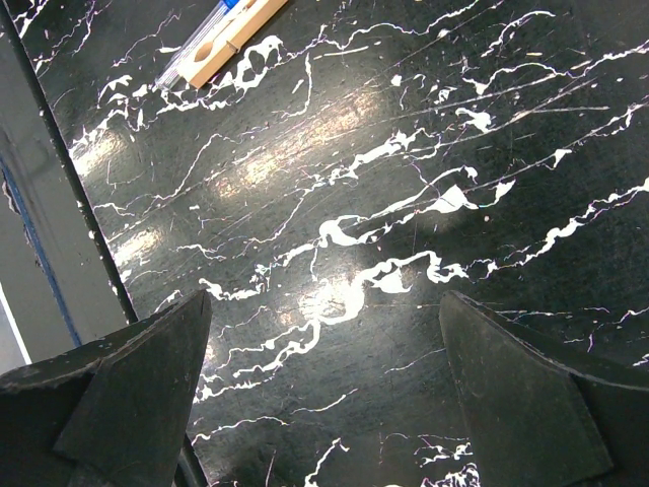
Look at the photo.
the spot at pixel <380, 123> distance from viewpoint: 24.5 cm
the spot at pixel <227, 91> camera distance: 27.6 cm
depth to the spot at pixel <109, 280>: 32.1 cm
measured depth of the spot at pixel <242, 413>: 29.2 cm
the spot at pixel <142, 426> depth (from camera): 9.4 cm
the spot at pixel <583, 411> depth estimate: 6.5 cm
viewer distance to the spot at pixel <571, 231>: 21.7 cm
